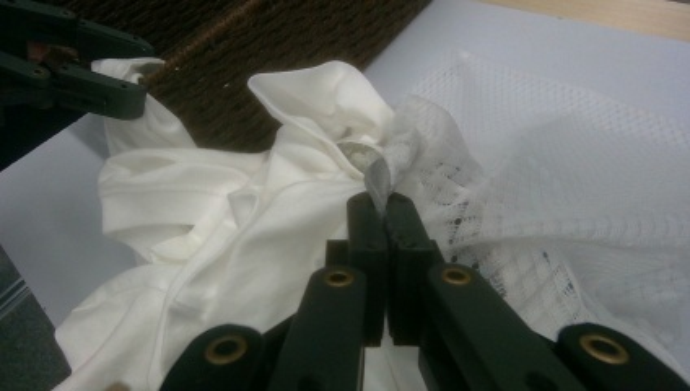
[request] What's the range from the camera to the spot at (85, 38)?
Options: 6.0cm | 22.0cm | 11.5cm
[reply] 22.0cm
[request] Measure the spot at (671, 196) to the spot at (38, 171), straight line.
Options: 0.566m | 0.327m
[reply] 0.566m
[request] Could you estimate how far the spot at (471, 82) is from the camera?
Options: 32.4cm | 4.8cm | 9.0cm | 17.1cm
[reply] 32.4cm
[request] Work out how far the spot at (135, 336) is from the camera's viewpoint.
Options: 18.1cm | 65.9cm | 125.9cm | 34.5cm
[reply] 18.1cm
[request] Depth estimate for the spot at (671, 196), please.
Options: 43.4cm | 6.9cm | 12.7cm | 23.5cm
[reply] 23.5cm
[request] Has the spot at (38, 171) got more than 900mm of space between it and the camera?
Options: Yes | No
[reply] No
